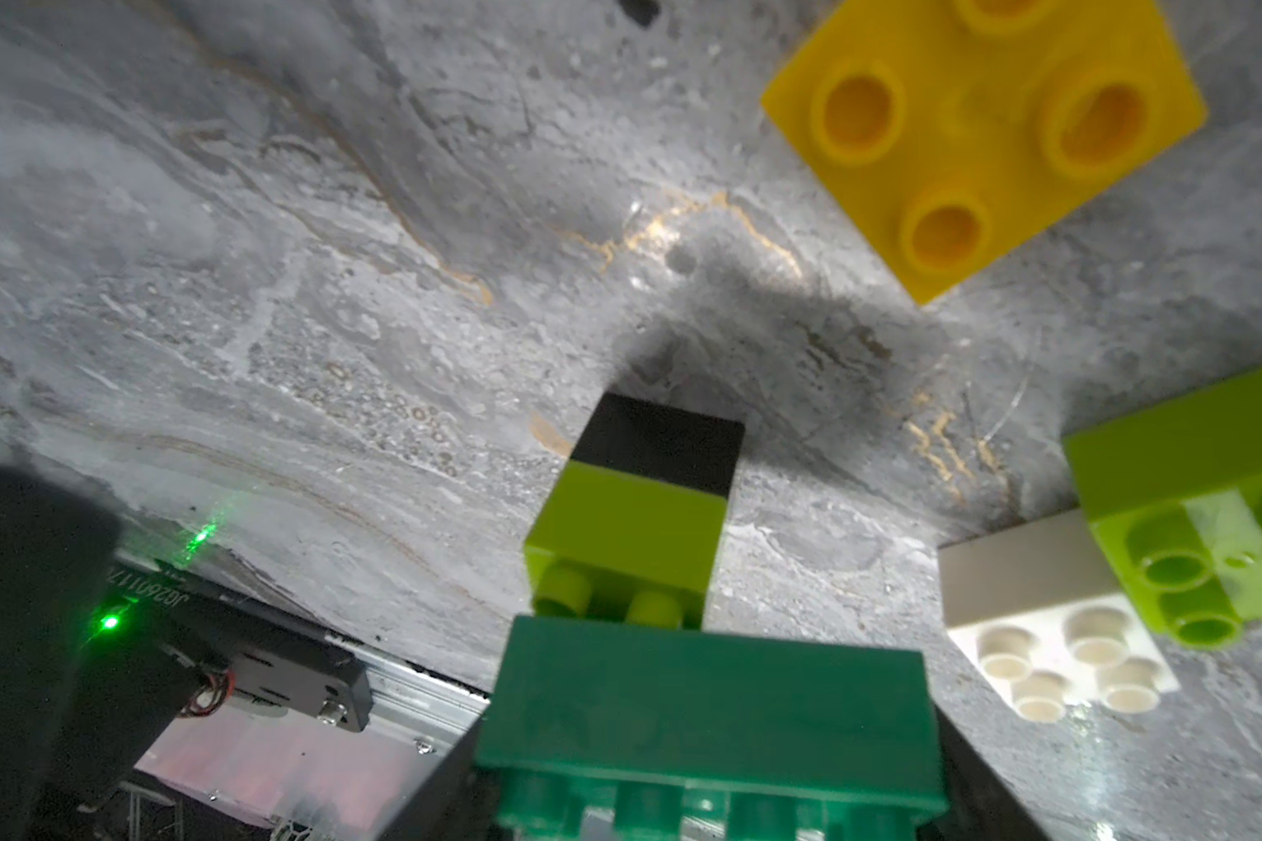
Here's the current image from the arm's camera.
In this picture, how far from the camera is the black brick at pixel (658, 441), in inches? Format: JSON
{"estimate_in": 4.2}
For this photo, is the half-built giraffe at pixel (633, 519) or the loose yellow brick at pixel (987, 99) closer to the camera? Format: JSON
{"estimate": "loose yellow brick"}
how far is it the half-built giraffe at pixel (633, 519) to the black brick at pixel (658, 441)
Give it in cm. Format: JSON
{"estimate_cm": 1.8}
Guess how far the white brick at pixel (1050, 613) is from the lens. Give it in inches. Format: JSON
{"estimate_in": 4.0}
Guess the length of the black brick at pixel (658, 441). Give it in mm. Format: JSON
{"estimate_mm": 30}
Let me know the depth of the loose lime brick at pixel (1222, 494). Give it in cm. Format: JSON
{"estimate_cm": 7.8}
